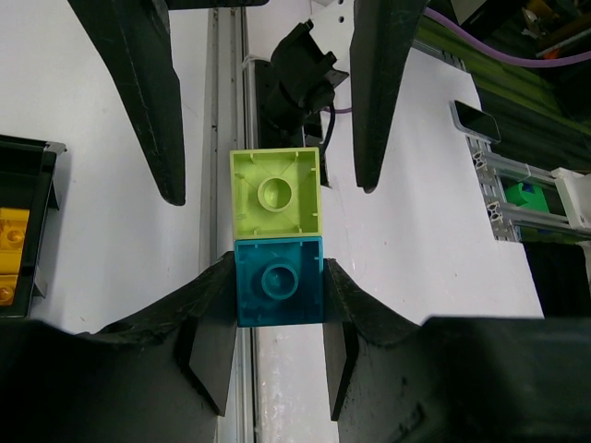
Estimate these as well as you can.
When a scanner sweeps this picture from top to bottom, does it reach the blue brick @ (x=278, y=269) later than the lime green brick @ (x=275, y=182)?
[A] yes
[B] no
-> A
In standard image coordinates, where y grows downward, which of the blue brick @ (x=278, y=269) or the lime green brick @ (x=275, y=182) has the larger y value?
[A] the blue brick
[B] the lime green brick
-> A
